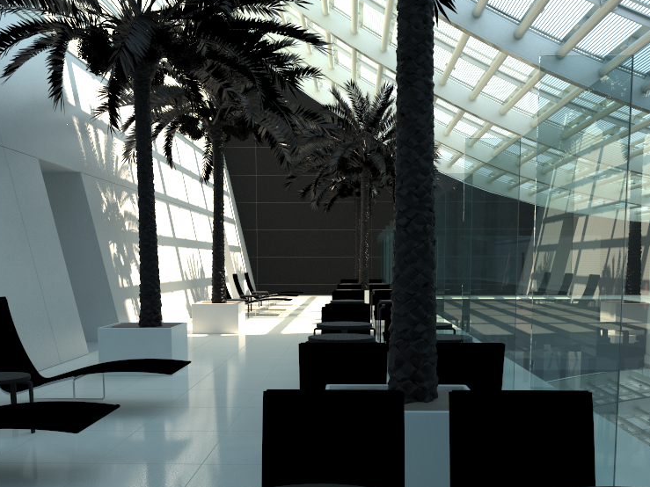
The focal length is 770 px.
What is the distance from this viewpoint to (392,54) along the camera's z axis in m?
22.8

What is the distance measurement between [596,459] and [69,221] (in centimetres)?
1232

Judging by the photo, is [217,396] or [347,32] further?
[347,32]

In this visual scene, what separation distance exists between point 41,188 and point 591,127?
10189 millimetres

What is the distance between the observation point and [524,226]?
22.8 ft

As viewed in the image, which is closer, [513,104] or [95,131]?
[95,131]

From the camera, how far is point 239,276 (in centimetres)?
3147

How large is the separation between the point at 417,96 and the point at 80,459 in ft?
12.0

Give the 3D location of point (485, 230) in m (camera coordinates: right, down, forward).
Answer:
(1.49, -0.11, 7.23)

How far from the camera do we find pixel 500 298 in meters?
7.21

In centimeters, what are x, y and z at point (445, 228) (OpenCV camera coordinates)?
(156, -18, 1007)

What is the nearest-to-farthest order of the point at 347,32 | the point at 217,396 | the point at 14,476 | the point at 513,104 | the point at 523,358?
1. the point at 14,476
2. the point at 523,358
3. the point at 217,396
4. the point at 513,104
5. the point at 347,32

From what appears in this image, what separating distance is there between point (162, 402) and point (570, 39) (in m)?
11.2

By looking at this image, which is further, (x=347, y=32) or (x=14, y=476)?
(x=347, y=32)

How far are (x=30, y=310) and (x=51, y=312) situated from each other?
73 centimetres

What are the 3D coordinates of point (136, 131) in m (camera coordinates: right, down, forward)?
(-2.59, -1.51, 10.87)

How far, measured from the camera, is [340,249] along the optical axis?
3537 cm

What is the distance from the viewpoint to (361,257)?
78.3ft

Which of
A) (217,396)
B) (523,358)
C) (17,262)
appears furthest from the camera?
(17,262)

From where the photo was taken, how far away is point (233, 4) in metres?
10.6

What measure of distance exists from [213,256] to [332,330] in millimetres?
6257

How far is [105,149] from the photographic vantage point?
1679cm

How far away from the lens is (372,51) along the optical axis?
897 inches
